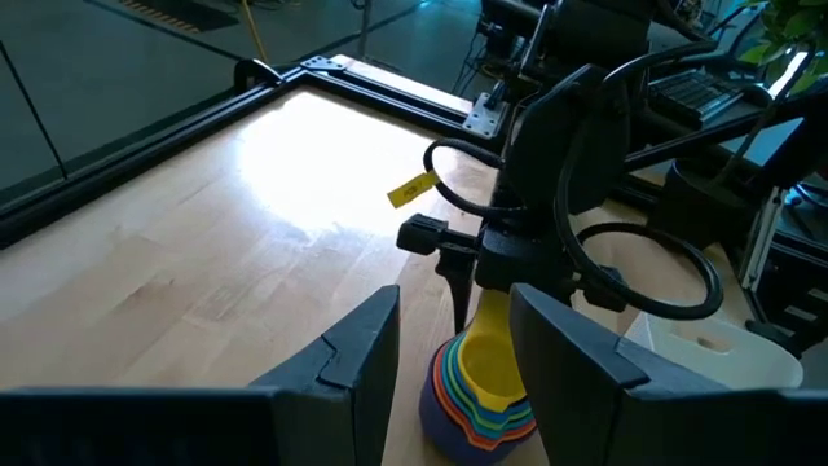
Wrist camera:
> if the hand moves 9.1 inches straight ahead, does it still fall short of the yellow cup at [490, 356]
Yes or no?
no
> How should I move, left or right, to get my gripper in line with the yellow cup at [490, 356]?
right
